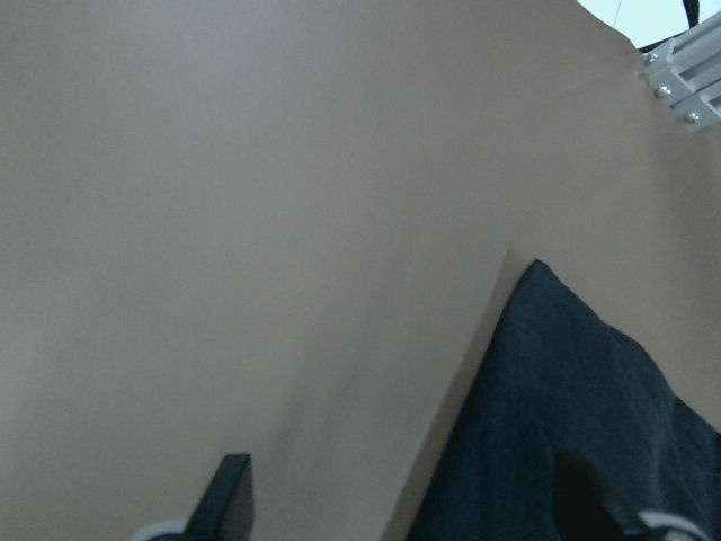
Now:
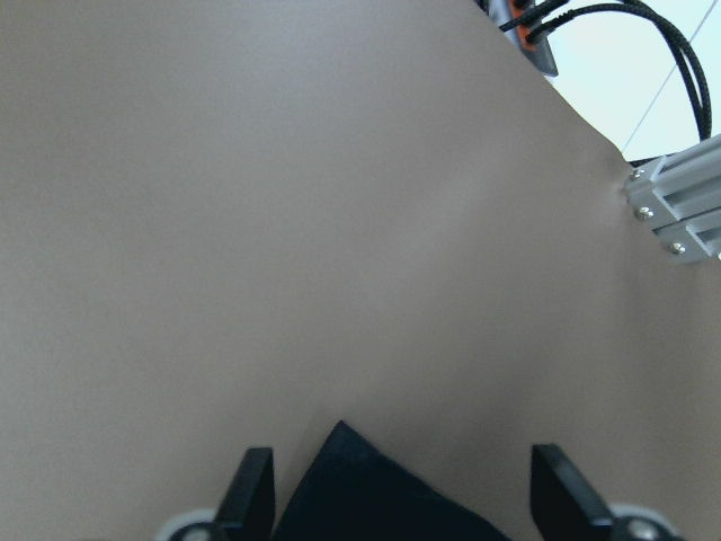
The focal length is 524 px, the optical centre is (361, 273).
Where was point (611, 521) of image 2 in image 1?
on the gripper
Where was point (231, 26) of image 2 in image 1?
[265, 76]
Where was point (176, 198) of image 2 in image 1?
[300, 267]
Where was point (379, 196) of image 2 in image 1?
[458, 193]
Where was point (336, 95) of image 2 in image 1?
[382, 110]
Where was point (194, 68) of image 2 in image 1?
[253, 131]
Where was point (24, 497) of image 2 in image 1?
out of view
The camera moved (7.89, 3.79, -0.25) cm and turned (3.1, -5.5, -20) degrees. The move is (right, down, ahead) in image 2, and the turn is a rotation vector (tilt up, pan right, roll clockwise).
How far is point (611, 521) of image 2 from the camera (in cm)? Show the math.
In image 1: it moves with the camera, so can't triangulate
Depth ≈ 10.7 cm
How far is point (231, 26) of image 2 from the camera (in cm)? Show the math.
In image 1: (265, 76)
Lens distortion: small
Corrected for the turn = (265, 76) rotated by (-3.1, 5.5, 20) degrees = (383, 97)
Disparity in x = 383 - 231 = 152 px
Pixels from centre = 383 - 361 = 22 px
Depth = (focal length × move right - pixels from centre × move ahead) / disparity = (524 × 7.89 - 22 × (-0.25)) / 152 = (4134.36 - (-5.5)) / 152 = 4139.86 / 152 = 27.2 cm
